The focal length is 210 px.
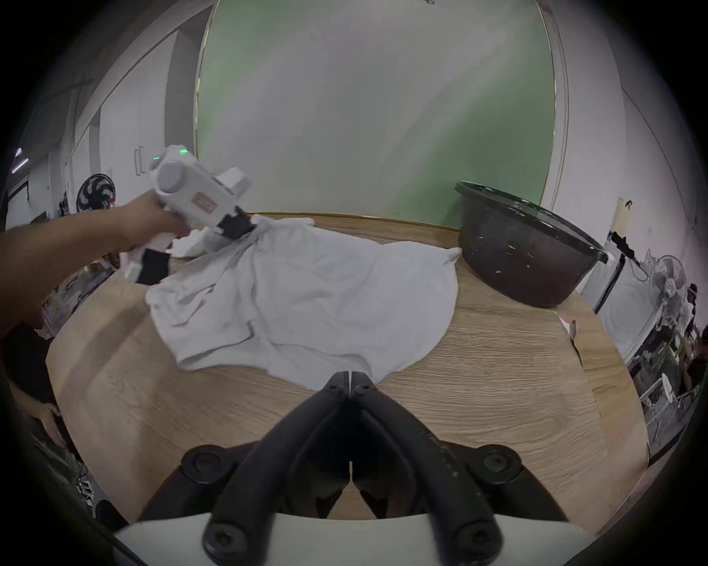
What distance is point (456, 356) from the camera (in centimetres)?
21.4

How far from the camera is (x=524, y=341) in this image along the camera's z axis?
0.230 metres

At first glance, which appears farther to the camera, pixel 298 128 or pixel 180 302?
pixel 298 128

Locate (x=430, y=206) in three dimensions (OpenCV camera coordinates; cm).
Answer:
(21.7, -22.0, 54.6)

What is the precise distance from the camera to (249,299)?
0.254 meters

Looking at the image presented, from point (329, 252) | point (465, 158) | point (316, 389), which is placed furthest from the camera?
point (465, 158)

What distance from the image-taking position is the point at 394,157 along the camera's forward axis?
48.3 centimetres

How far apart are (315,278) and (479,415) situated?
10.37 inches

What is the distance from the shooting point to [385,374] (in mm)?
194

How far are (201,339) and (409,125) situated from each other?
0.617m

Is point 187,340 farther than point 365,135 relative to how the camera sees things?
No

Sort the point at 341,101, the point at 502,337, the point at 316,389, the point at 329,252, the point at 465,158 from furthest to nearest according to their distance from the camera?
the point at 465,158
the point at 341,101
the point at 329,252
the point at 502,337
the point at 316,389

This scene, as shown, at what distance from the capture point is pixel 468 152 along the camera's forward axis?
1.457ft

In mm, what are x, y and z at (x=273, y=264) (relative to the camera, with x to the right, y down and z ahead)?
(-124, -29, 308)

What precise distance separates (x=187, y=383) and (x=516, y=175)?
0.836 meters

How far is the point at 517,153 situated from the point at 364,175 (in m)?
0.473

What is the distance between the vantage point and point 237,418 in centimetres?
14.0

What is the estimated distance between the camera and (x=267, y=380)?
177 mm

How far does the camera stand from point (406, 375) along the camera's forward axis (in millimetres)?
196

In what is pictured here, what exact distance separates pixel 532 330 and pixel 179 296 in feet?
1.807

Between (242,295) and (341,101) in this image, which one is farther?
(341,101)

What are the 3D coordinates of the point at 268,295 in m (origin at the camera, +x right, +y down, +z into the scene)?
(-0.114, 0.016, 0.262)
